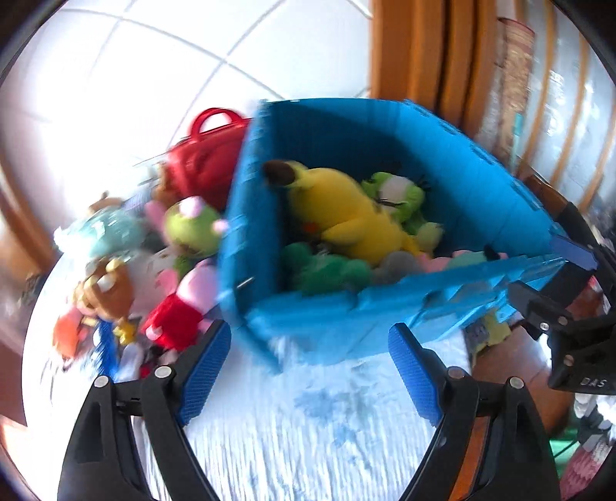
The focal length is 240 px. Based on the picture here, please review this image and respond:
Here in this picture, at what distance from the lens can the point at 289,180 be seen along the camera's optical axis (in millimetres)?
294

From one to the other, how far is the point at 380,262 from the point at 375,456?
33.7 cm

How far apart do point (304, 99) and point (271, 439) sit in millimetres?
744

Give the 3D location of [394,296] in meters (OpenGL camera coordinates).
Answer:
(0.059, -0.024, -0.152)

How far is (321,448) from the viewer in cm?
30.3

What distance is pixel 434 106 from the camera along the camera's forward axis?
0.60 metres

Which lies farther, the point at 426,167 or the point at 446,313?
the point at 426,167

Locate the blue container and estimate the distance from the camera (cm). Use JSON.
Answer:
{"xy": [347, 324], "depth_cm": 16.0}

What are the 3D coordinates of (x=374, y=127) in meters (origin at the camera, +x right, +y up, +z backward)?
(0.190, 0.376, -0.572)

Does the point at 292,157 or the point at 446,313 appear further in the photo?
the point at 292,157

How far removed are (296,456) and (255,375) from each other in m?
0.17

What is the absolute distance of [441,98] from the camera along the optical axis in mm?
577

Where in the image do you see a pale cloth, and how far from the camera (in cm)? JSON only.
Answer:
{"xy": [308, 432], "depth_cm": 32.3}

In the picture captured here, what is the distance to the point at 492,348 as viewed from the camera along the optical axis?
699mm

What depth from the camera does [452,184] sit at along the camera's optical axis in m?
0.40

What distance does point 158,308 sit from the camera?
368 millimetres

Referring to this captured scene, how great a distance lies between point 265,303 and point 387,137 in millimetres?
643

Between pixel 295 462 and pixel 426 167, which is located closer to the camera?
pixel 295 462

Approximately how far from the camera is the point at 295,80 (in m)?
0.58
